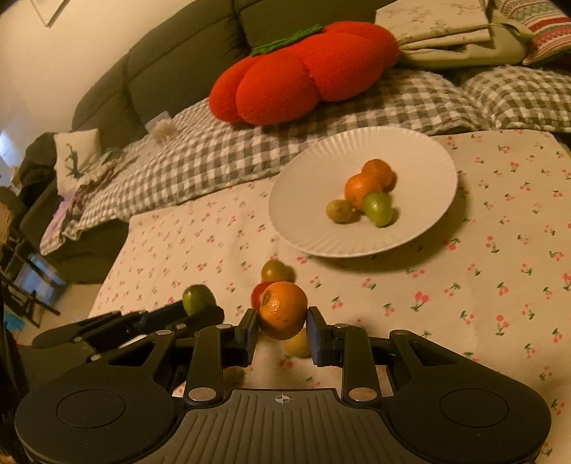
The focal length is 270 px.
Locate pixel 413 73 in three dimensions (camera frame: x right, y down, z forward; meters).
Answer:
(0.237, -0.298, 0.407)

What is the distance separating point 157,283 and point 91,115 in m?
1.205

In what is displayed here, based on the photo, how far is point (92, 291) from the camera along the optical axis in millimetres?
1122

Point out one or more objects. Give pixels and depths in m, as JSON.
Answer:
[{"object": "sofa", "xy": [166, 69], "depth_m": 0.848}, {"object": "white plate", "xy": [320, 171], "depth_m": 0.347}]

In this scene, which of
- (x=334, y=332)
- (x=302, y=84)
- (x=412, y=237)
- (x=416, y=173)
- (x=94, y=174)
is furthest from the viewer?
(x=94, y=174)

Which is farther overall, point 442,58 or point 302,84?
point 442,58

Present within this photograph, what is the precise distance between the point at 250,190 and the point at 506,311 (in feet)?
1.232

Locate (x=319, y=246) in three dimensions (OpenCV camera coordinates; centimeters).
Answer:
(3.1, 1.3, 24.9)

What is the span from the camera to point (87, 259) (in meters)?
0.870

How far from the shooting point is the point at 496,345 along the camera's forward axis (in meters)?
0.150

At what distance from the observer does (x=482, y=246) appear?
0.679ft

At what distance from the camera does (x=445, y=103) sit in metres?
0.316

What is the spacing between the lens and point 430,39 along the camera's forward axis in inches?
14.59

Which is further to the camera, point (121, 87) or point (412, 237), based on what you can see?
point (121, 87)

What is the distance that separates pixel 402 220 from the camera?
0.245 meters

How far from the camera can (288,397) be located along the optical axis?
0.055 meters

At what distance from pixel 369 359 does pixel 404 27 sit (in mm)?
623

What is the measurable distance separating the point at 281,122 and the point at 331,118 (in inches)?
2.97
